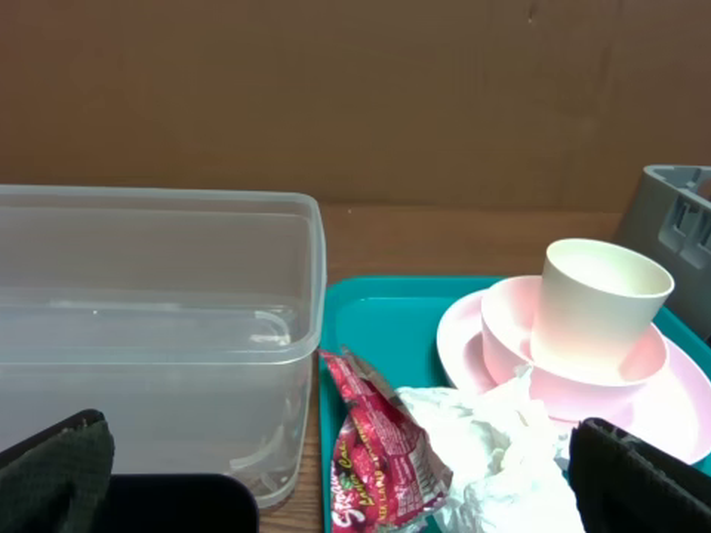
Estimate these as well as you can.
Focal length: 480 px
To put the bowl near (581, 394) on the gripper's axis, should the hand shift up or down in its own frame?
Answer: down
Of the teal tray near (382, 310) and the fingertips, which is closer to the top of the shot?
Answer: the teal tray near (382, 310)
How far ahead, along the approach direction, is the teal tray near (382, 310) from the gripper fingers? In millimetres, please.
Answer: about 286 millimetres
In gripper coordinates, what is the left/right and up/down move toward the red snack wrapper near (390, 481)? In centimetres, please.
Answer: right by 2.4 centimetres / down by 13.0 centimetres
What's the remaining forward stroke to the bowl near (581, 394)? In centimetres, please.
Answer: about 14.9 centimetres
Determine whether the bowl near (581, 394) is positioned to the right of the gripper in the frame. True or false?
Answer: true
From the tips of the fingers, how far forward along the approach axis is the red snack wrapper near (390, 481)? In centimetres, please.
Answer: about 9.8 centimetres
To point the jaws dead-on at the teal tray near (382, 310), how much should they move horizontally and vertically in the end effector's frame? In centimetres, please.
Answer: right by 3.4 centimetres / down by 14.3 centimetres
